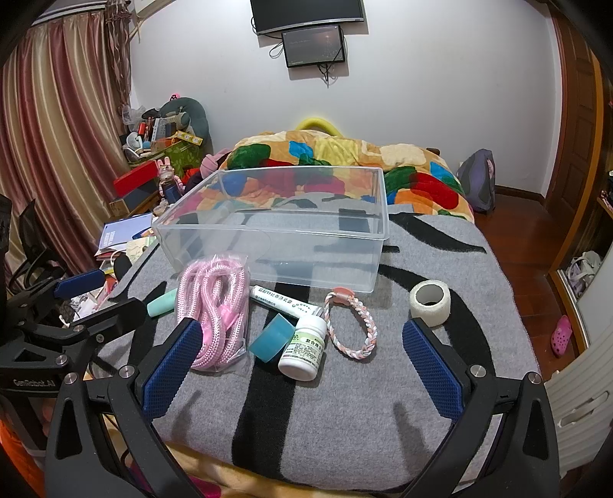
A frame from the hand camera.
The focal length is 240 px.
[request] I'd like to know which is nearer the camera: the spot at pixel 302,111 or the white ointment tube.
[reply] white ointment tube
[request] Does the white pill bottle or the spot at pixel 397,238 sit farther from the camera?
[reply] spot at pixel 397,238
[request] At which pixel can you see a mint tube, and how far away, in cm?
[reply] 161,302, 23.0 cm
